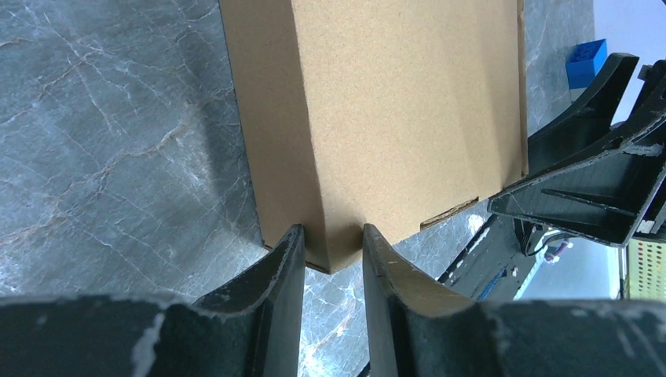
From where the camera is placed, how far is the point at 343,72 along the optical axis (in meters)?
0.134

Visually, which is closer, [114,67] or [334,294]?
[114,67]

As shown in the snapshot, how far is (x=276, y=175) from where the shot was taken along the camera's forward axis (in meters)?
0.153

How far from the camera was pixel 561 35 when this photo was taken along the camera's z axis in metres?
0.444

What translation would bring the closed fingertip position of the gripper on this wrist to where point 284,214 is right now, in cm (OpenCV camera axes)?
(-2.3, -0.7, 0.7)

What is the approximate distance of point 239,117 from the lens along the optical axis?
172 mm

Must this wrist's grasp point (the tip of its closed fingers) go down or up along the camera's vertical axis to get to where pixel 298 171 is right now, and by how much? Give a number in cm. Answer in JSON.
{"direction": "up", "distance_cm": 2.6}

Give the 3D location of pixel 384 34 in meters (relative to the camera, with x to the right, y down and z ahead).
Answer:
(0.020, -0.067, 0.146)

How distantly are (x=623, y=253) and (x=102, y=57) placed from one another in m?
1.034

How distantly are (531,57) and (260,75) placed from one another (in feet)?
1.211

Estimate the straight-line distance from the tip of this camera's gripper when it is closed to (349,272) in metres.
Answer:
0.090

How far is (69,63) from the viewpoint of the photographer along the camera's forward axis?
0.128 metres

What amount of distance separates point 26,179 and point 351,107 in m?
0.124

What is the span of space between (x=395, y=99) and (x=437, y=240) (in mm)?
176

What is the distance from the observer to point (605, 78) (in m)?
0.229

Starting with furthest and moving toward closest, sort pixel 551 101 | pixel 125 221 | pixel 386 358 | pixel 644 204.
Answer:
pixel 551 101, pixel 644 204, pixel 125 221, pixel 386 358

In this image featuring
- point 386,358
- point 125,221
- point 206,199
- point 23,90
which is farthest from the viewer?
point 206,199

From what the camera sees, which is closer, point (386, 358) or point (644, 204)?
point (386, 358)

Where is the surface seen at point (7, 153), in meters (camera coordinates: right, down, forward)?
(-0.117, -0.013, 0.119)

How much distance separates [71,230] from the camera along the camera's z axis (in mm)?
132

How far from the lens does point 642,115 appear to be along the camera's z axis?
18.1 centimetres

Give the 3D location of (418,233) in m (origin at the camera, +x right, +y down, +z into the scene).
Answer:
(0.066, 0.036, 0.277)

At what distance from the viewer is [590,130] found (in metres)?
0.242

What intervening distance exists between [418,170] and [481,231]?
213 millimetres

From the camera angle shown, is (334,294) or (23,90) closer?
(23,90)

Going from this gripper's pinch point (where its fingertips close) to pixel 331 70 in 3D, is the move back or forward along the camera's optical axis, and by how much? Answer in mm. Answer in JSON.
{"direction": "back", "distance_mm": 19}

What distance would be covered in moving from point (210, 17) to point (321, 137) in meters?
0.087
